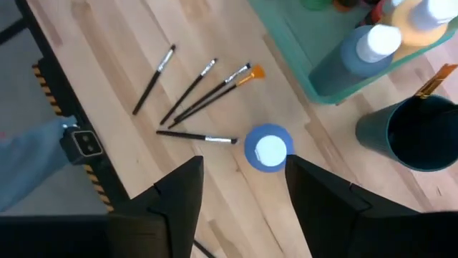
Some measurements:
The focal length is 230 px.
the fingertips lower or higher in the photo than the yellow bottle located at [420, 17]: lower
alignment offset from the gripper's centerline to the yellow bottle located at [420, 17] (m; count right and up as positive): 0.16, 0.08
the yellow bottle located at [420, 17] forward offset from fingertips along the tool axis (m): 0.13
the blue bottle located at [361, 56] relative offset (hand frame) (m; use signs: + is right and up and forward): 0.11, 0.04, 0.13
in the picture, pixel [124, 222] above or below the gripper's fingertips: below
